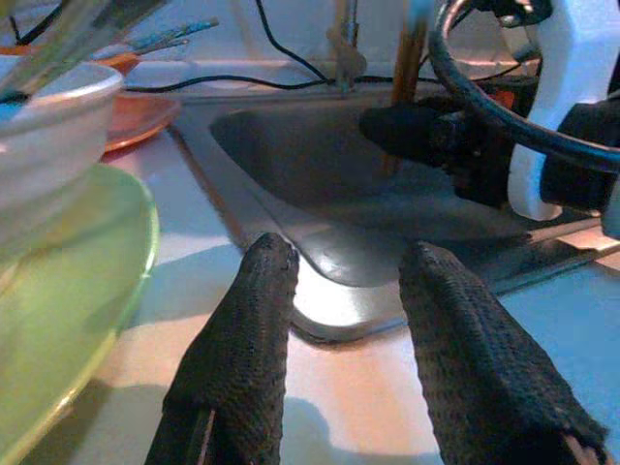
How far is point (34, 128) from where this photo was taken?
9.0 cm

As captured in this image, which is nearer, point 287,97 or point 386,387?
point 386,387

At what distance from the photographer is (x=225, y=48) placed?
0.496 metres

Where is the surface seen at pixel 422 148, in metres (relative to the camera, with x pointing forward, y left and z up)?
(0.188, -0.054, 0.043)

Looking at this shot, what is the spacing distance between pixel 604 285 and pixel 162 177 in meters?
0.240

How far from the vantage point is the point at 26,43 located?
369 mm

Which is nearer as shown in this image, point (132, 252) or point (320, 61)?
point (132, 252)

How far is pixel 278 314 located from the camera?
0.074 meters

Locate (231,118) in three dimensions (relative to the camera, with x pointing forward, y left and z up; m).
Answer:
(0.421, 0.089, 0.130)

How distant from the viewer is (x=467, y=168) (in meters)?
0.185

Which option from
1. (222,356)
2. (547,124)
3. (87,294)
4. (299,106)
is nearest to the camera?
(222,356)

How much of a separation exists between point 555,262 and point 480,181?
0.156ft

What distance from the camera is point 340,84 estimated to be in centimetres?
53.1

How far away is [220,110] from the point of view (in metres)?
0.416

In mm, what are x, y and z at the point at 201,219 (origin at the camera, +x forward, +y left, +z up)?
(194, 56, 9)

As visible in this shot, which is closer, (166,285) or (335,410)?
(335,410)

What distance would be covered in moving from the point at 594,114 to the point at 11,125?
0.615ft

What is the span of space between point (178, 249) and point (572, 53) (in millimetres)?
172

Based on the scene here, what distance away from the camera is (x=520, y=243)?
0.181m

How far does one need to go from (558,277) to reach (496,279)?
3.2cm

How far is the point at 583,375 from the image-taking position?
12.1 cm

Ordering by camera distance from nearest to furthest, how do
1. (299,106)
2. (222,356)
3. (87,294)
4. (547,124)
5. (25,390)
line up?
(222,356) → (25,390) → (87,294) → (547,124) → (299,106)

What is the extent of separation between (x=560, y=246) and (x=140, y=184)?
19.6cm
